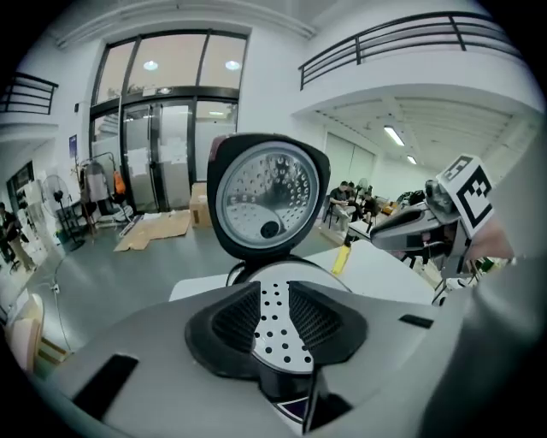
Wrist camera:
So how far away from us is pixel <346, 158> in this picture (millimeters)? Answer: 3897 mm.
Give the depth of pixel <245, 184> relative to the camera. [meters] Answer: 0.221 m.
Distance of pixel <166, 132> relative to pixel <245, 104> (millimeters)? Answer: 1699 mm.
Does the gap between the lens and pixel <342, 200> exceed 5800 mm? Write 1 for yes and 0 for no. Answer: 0
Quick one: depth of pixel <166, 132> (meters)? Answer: 1.824 m.
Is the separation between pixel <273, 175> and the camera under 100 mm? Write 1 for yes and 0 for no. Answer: 0
